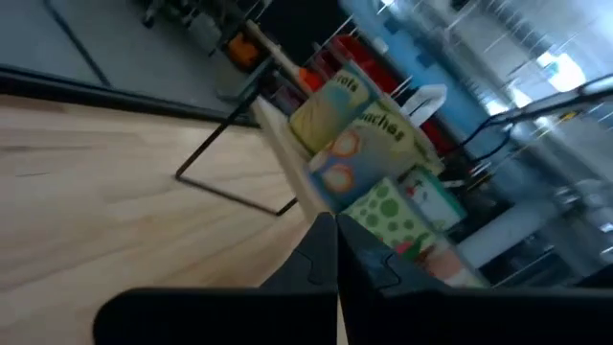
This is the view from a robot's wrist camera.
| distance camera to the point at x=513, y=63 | 325cm |
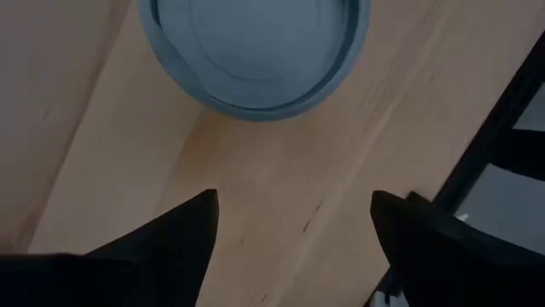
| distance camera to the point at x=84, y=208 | 14cm |
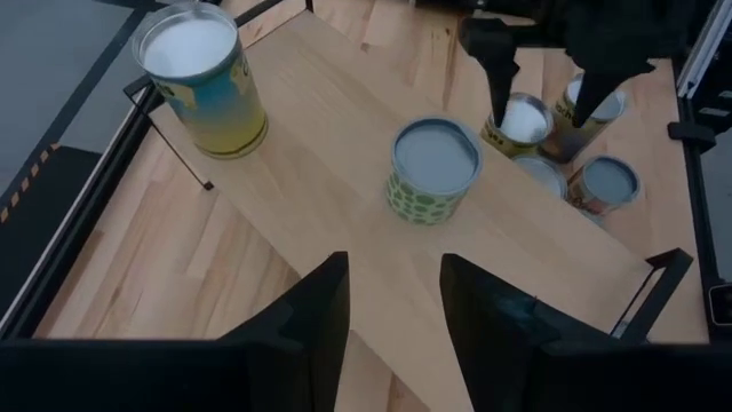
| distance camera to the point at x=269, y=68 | 36cm |
